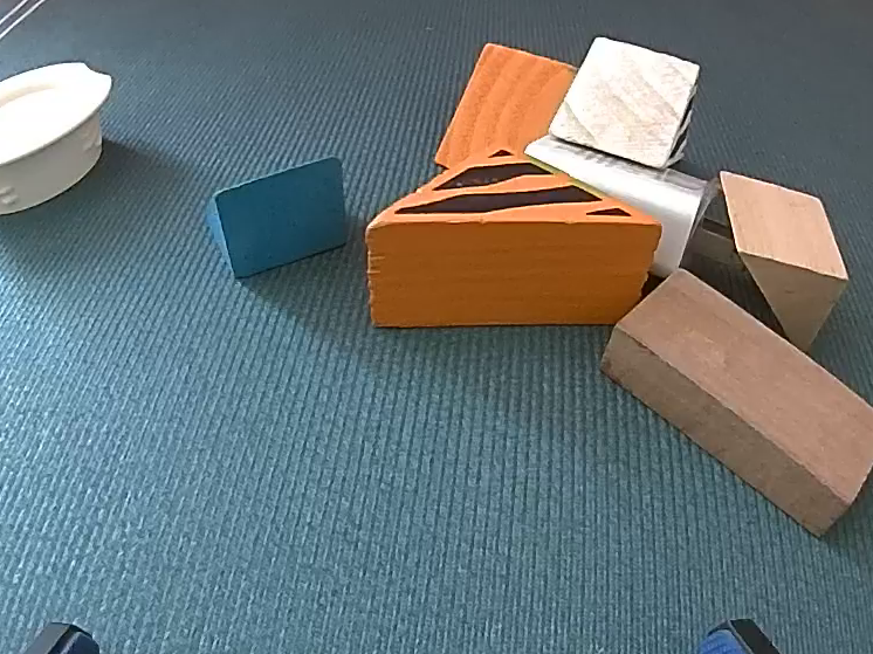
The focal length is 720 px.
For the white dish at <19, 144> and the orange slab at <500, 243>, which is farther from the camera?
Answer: The white dish is more distant.
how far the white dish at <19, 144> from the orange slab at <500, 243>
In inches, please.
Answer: Around 5.5 in, point to point.
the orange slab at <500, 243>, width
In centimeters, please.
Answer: My estimate is 3.7 cm.
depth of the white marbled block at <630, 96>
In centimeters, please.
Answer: Estimated at 16.2 cm.
